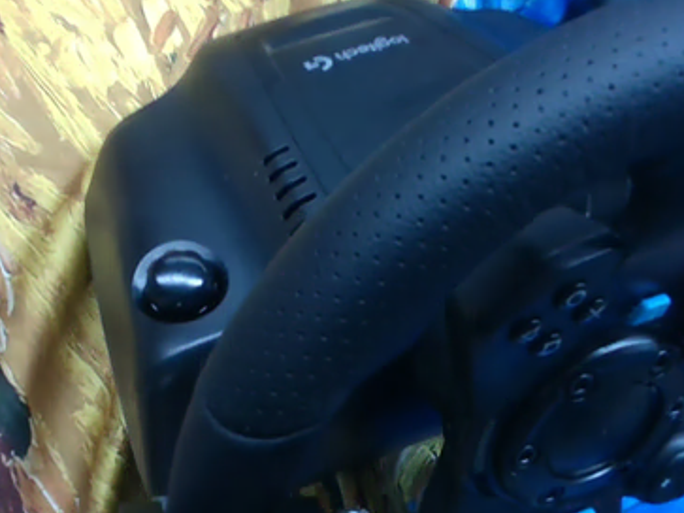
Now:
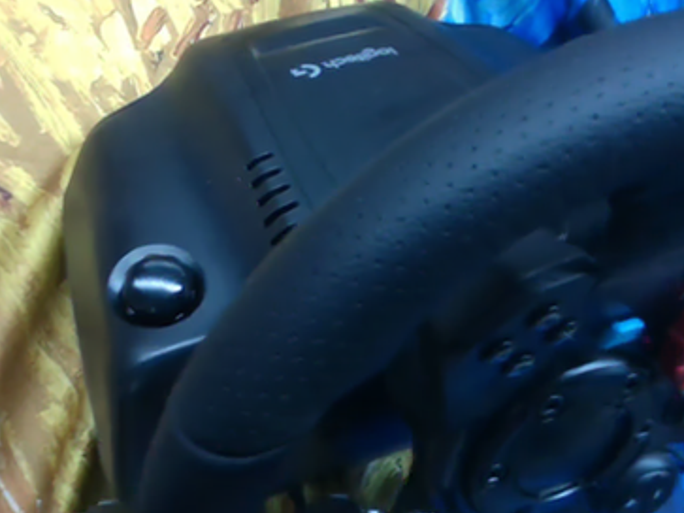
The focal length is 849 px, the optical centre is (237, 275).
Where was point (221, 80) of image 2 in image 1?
[234, 77]
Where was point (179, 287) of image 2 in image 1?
[201, 281]
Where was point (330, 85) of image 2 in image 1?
[343, 76]
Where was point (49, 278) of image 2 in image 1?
[76, 281]
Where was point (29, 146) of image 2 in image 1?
[49, 153]
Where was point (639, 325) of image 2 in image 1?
[667, 301]
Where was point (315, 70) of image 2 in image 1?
[327, 62]
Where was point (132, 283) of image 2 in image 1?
[155, 279]
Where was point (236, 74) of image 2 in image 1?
[248, 71]
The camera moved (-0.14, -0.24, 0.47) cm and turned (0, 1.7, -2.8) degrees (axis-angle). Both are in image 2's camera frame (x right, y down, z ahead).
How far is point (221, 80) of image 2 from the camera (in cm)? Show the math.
Same point in image 1: (234, 77)
Lens distortion: small
Without the rotation = (234, 77) rotated by (0, -1.7, 2.8) degrees = (218, 76)
Parallax in y = 76 - 80 = -4 px, too small to triangulate
Depth by eye ≈ 36.5 cm
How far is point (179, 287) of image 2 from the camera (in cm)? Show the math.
Same point in image 1: (201, 281)
Lens distortion: small
Without the rotation = (201, 281) rotated by (0, -1.7, 2.8) degrees = (175, 279)
Parallax in y = 279 - 287 = -8 px, too small to triangulate
Depth by eye ≈ 29.5 cm
